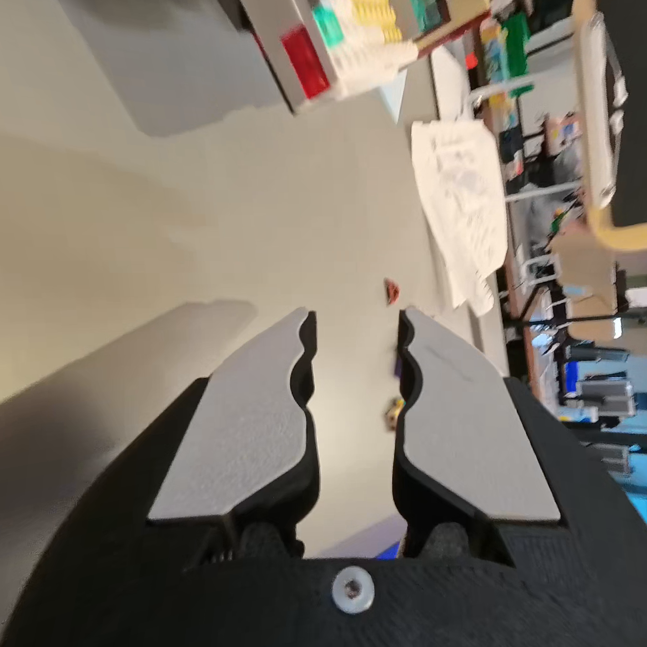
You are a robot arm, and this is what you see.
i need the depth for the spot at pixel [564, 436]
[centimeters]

approximately 7.1 centimeters

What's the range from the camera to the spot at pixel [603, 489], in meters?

approximately 0.061 meters

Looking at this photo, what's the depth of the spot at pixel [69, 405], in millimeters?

approximately 120 millimeters

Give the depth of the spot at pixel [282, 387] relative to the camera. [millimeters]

approximately 91 millimeters

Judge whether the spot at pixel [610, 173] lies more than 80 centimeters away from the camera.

nope

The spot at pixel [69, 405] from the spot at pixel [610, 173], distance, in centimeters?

approximately 56.3 centimeters

